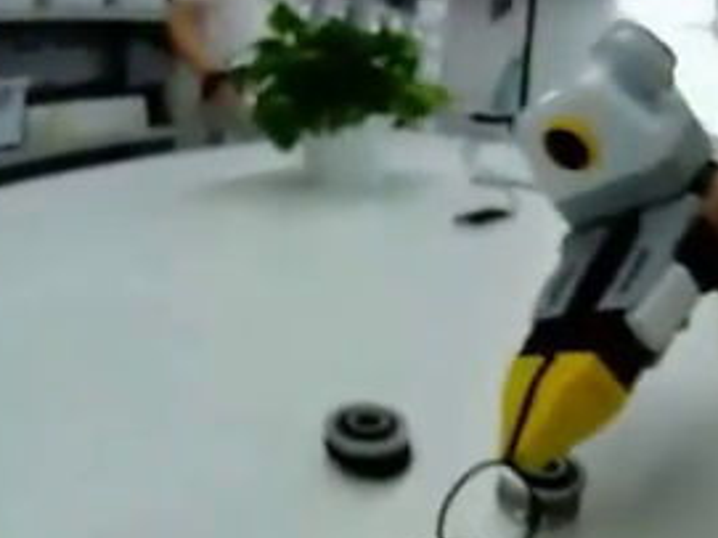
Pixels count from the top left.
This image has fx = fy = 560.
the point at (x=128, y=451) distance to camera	26 cm
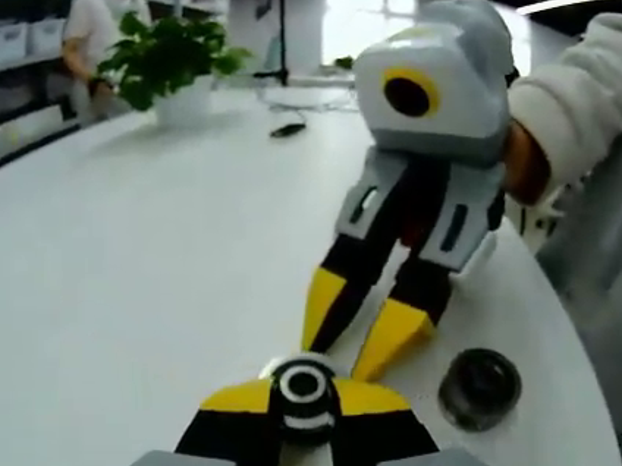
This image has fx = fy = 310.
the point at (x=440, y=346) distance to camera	16 cm
